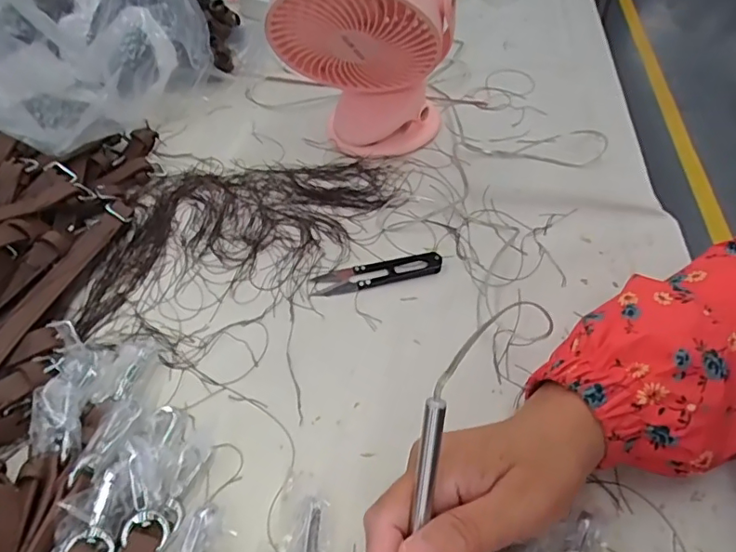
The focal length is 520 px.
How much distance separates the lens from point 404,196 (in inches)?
17.80

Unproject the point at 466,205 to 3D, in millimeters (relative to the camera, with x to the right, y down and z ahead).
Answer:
(86, -61, 454)

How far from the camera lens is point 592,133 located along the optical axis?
19.60 inches

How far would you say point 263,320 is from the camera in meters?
0.38

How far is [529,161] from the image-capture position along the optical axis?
1.591 feet

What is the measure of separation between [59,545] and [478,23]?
0.72 m

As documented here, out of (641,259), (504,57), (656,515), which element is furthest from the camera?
(504,57)

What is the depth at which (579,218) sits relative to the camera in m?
0.45

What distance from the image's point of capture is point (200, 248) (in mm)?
420

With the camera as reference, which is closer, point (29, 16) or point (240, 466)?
point (240, 466)

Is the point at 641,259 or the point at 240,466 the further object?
the point at 641,259

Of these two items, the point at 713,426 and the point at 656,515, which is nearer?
the point at 713,426

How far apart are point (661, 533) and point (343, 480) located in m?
0.18

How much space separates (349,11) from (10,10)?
1.025 feet

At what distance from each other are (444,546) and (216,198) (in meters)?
0.33

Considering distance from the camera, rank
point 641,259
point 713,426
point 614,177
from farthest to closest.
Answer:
1. point 614,177
2. point 641,259
3. point 713,426

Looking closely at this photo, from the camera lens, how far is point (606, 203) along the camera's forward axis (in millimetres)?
457

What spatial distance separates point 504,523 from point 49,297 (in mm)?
315

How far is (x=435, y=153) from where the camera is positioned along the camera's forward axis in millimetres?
488

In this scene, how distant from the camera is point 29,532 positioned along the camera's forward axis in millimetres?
262

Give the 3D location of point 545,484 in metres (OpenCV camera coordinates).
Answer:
(0.080, 0.094, 0.236)

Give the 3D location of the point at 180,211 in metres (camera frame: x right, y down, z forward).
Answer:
(-0.157, -0.054, 0.440)

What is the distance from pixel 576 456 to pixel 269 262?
0.849ft
